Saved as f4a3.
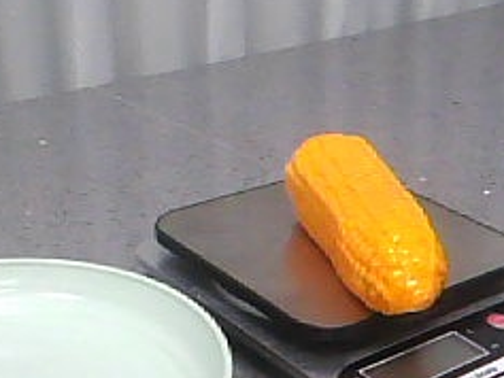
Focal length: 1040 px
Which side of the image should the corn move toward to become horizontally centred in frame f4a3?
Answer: Left
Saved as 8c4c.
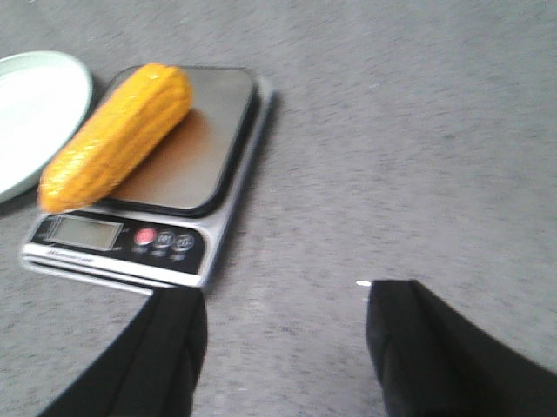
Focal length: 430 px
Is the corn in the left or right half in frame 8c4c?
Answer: Left
